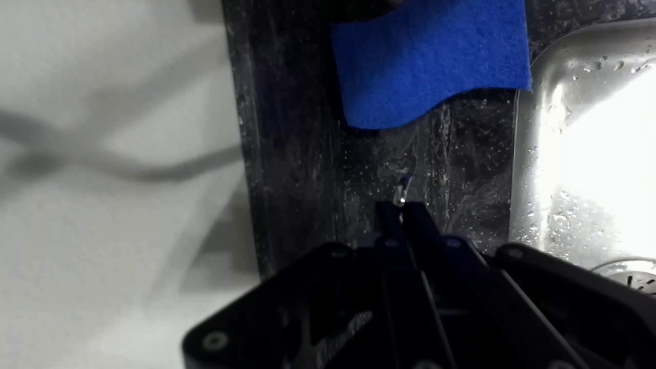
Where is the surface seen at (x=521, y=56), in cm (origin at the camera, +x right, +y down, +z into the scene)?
(10.4, -7.1, 20.6)

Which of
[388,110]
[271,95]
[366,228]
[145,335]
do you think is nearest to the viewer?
[145,335]

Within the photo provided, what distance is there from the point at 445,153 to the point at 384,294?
18.4 centimetres

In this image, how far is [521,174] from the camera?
0.831 feet

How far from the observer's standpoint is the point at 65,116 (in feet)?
0.395

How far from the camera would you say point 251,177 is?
8.02 inches

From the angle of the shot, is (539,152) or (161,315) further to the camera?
(539,152)

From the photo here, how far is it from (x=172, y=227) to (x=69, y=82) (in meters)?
0.068

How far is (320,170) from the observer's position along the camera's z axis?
0.262 metres

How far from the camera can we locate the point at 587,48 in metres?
0.226

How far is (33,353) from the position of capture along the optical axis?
12.0 cm

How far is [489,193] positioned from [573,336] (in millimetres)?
160

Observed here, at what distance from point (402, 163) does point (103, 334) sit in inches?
8.03

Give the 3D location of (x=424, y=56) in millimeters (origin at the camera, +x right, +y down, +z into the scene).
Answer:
(56, -77, 224)

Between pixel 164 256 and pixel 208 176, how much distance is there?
1.63 inches

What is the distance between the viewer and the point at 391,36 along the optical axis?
22.9 centimetres

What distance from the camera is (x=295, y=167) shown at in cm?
23.0

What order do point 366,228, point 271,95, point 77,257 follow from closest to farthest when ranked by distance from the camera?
point 77,257 → point 271,95 → point 366,228

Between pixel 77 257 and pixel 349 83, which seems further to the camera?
pixel 349 83

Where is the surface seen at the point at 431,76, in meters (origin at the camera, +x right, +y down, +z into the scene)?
(0.061, -0.066, 0.227)

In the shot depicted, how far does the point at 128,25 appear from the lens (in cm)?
13.6

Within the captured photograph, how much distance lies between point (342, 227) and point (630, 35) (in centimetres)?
22.1

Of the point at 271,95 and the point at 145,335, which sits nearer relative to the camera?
the point at 145,335
